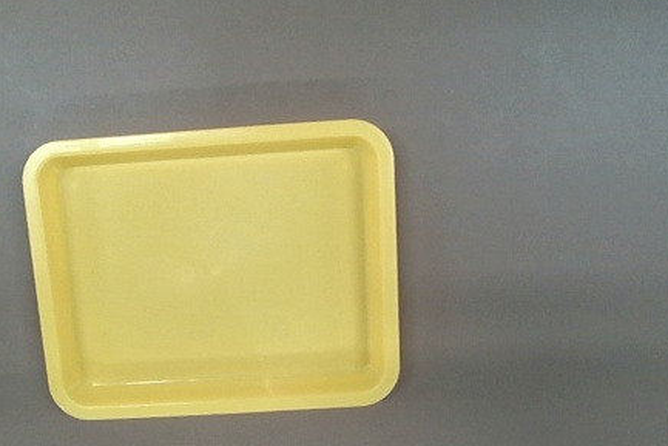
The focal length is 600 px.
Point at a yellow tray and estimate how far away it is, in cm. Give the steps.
Position in the image: (216, 264)
Opposite edges: (36, 282), (396, 260)
Span in pixels = √((396 - 36)² + (282 - 260)²) = 361 px
Actual span ≈ 33.4 cm
Distance = focal length × actual span / span in pixels = 600 × 33.4 / 361 = 55.5 cm
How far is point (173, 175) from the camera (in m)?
0.56
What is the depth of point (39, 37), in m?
0.54
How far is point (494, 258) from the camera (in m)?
0.56
